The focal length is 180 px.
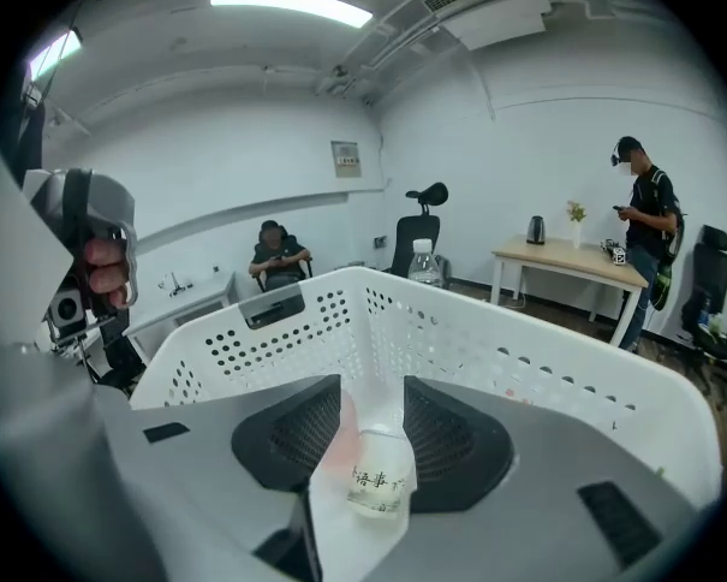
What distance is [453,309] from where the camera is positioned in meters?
0.140

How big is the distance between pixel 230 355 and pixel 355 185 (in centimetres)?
286.0

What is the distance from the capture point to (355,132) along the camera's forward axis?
2.255 metres

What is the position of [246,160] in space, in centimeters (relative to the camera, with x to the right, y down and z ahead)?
(-138.1, -153.2, 165.6)

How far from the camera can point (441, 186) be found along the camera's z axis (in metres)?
0.932

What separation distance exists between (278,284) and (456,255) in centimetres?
217.1

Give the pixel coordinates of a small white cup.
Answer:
(379, 475)

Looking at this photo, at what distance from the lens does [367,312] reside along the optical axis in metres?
0.271

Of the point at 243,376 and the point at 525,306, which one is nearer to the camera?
the point at 243,376

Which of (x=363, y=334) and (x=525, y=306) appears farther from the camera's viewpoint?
(x=525, y=306)

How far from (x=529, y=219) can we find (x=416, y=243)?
203.9cm

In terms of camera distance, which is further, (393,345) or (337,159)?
(337,159)

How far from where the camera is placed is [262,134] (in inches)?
64.52

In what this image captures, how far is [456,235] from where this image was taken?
7.019ft

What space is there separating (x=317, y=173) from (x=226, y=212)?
1.267 meters

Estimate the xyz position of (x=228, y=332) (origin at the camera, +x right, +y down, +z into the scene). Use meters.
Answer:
(-0.169, 0.052, 0.196)

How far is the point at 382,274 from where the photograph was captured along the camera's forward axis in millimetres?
213

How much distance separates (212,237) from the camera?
1737 millimetres
